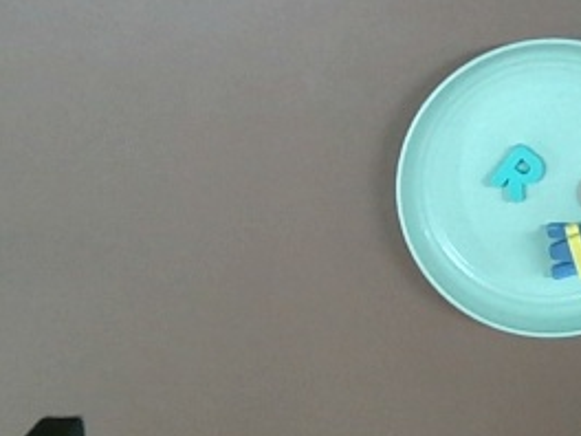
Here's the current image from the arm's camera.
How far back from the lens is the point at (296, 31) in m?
0.574 m
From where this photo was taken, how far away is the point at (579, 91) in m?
0.537 m
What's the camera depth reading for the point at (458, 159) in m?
0.567 m
